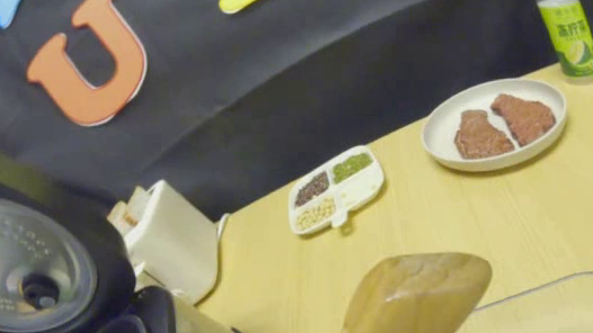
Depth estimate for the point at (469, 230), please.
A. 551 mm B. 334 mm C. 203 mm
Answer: B. 334 mm
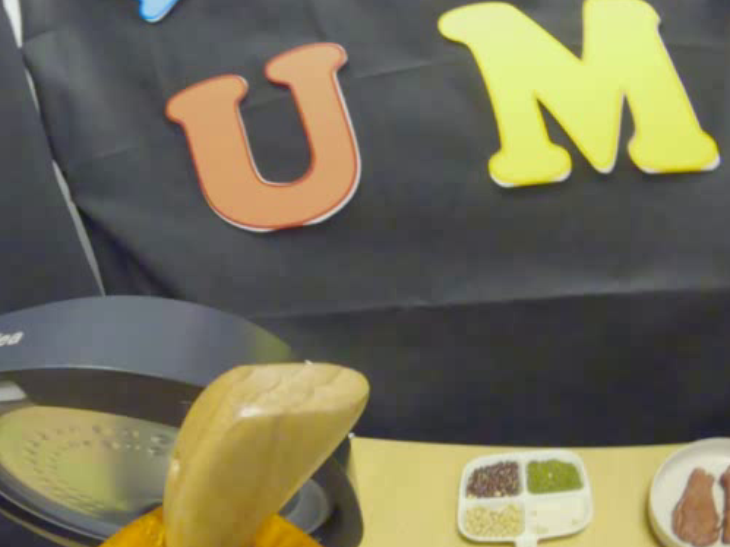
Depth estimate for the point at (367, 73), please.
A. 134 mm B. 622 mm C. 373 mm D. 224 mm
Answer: B. 622 mm
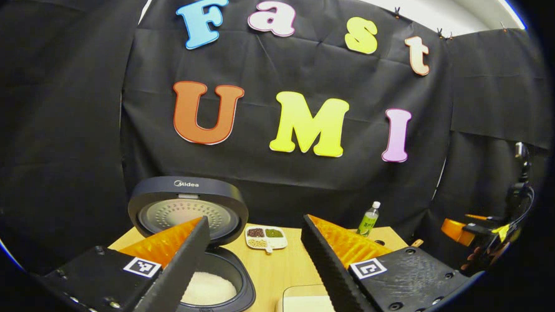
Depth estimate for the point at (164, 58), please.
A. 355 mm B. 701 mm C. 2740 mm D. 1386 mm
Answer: B. 701 mm
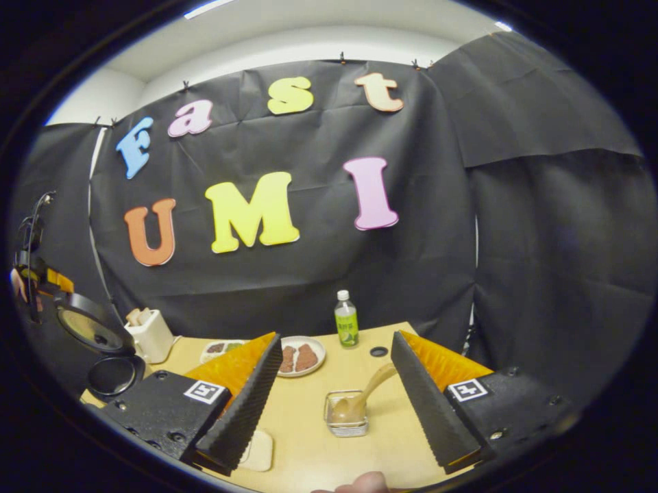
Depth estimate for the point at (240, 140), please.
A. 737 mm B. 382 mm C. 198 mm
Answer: A. 737 mm
